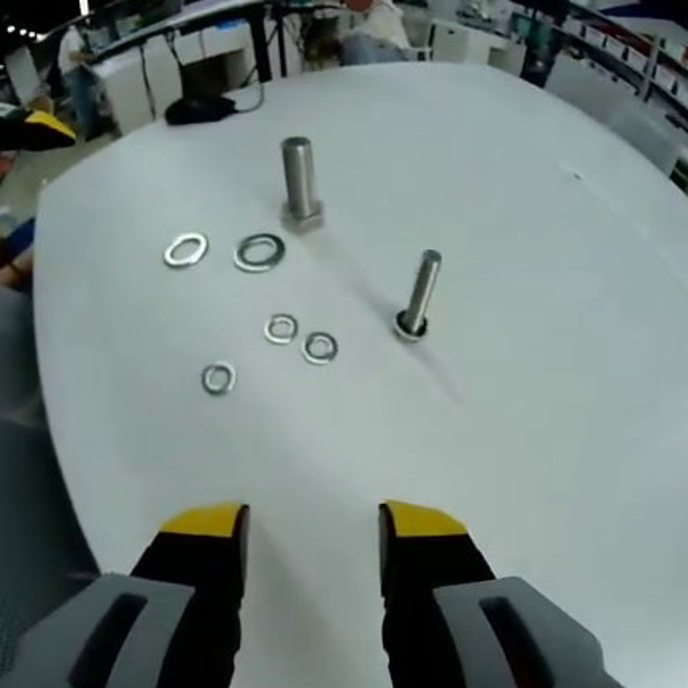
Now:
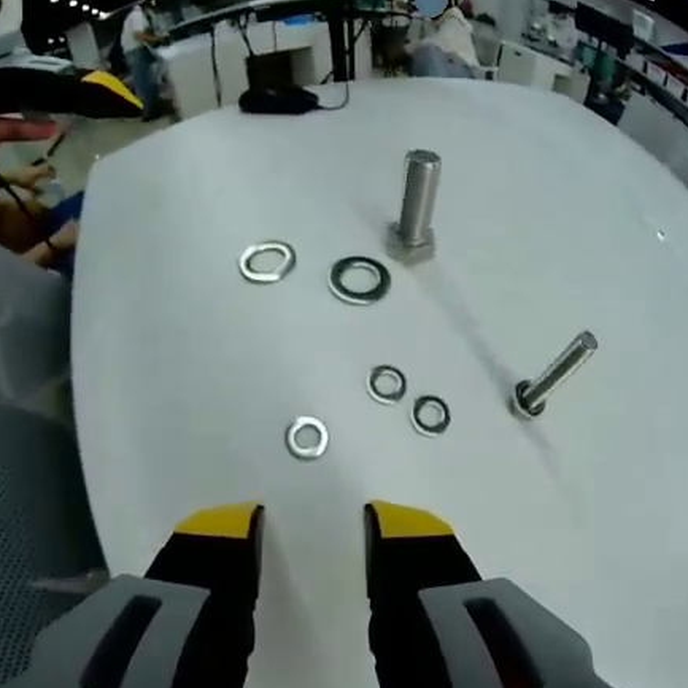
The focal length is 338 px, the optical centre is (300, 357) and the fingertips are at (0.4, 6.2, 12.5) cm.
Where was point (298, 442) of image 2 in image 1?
[212, 382]
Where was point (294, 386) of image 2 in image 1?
[209, 342]
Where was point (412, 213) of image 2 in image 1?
[297, 191]
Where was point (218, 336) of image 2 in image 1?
[150, 314]
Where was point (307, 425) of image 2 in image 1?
[218, 367]
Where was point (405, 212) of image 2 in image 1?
[291, 190]
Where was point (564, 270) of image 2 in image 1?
[457, 217]
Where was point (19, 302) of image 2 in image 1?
out of view
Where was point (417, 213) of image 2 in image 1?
[300, 190]
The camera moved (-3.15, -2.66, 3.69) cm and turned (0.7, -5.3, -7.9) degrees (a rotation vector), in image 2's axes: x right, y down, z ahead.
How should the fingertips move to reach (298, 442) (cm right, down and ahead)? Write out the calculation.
Same point in image 1: (212, 382)
Lens distortion: small
Corrected for the turn = (212, 382) rotated by (-0.7, 5.3, 7.9) degrees = (242, 376)
Disparity in y = 376 - 442 = -66 px
Pixels from centre = 376 - 357 = 19 px
Depth = (focal length * move down - pixels from centre * move ahead) / disparity = (338 * (-2.66) - 19 * 3.69) / (-66) = (-899.08 - 70.11) / (-66) = -969.19 / (-66) = 14.7 cm
Right of the camera = (x - centre x) * depth / focal length = (298 - 300) * 14.7 / 338 = -0.1 cm
Down from the camera = (y - centre y) * depth / focal length = (442 - 357) * 14.7 / 338 = 3.7 cm
Offset = (right, down, depth) - fingertips = (-0.1, 3.7, 14.7) - (0.4, 6.2, 12.5) = (-0.5, -2.5, 2.2) cm
Between the fingers? no
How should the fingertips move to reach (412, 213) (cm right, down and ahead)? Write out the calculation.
Same point in image 1: (297, 191)
Lens distortion: too large to triangulate
Depth: about 16.7 cm
Right of the camera: about 6.1 cm
Down from the camera: about -7.9 cm
Offset = (right, down, depth) - fingertips = (6.1, -7.9, 16.7) - (0.4, 6.2, 12.5) = (5.7, -14.1, 4.2) cm
Between the fingers? no
